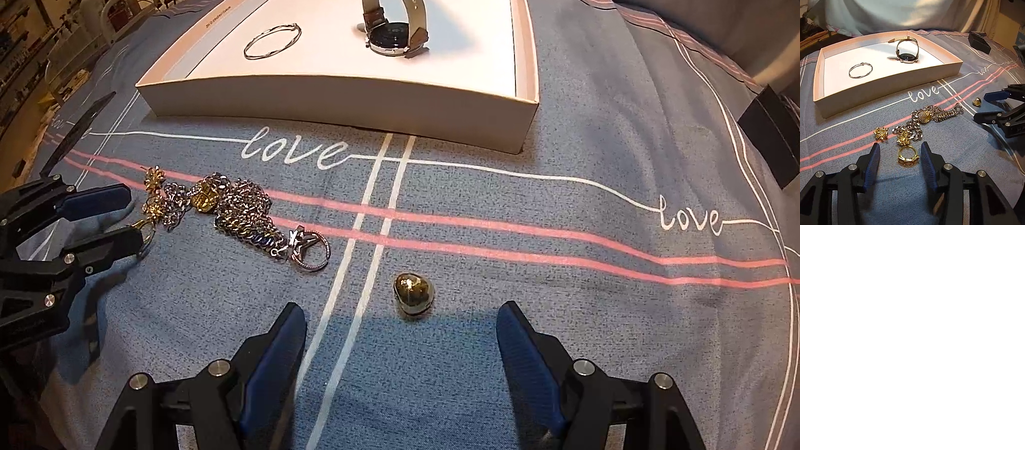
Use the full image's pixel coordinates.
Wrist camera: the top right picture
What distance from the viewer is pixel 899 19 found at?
0.39 metres

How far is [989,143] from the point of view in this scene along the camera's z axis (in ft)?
0.47

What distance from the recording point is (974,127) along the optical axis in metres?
0.16

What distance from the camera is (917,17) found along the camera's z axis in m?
0.40

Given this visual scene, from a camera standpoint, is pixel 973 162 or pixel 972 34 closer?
pixel 973 162

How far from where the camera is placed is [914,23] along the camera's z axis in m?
0.42

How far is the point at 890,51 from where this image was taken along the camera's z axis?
280 millimetres

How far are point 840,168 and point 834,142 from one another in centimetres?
3.6

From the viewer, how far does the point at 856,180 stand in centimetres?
6.2

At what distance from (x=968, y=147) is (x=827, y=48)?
39.8 centimetres

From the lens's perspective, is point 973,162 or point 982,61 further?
point 982,61

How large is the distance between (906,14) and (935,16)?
0.464ft

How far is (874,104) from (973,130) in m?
0.15

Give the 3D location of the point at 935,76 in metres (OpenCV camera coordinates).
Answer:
(0.045, -0.069, 0.216)

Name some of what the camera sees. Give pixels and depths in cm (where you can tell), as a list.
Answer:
- gold ring (907, 156)
- cloth (843, 139): 12.5 cm

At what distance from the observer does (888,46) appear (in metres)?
0.30

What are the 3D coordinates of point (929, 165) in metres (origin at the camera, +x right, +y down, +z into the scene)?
(0.014, 0.042, 0.087)

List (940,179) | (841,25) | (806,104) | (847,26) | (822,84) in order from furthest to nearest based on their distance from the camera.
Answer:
(847,26)
(841,25)
(822,84)
(806,104)
(940,179)
